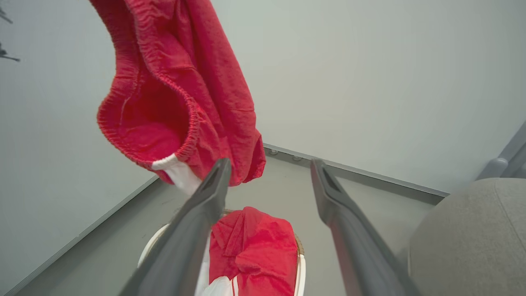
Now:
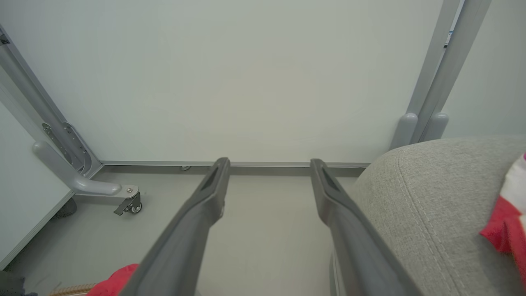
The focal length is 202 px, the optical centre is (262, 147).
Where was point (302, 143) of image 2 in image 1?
[389, 159]
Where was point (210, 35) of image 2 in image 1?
[346, 57]
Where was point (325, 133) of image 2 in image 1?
[415, 156]
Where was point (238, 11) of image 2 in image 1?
[377, 45]
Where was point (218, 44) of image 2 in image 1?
[350, 65]
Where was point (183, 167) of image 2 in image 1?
[272, 151]
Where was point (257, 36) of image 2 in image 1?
[385, 66]
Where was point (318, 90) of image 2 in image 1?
[422, 118]
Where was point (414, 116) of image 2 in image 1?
[505, 161]
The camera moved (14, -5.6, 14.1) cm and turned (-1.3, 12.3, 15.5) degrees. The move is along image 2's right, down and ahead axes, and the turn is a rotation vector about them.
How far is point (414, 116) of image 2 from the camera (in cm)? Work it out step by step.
Match in image 1: (505, 161)
Lens distortion: too large to triangulate
Estimated depth ~ 45.2 cm
